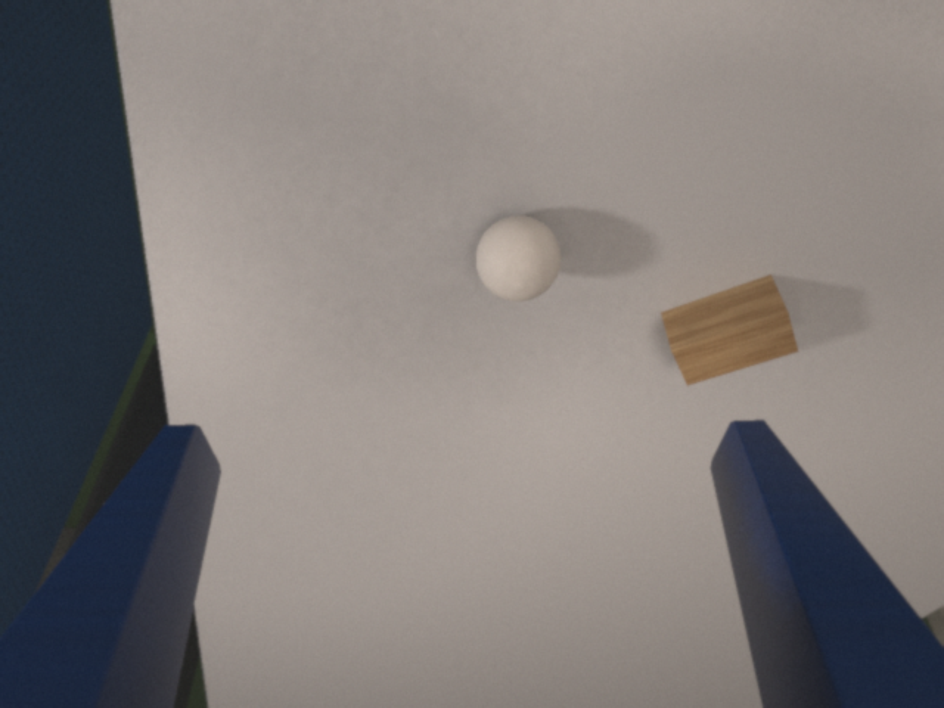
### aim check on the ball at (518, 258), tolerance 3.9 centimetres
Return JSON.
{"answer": false}

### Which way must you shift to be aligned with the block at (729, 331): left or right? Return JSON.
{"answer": "right"}

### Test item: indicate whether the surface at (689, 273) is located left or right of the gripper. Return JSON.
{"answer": "right"}

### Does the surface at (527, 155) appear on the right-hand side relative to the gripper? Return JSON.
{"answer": true}

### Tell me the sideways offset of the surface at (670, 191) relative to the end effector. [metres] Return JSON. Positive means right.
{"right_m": 0.095}

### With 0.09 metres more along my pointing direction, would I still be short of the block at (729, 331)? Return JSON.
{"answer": true}

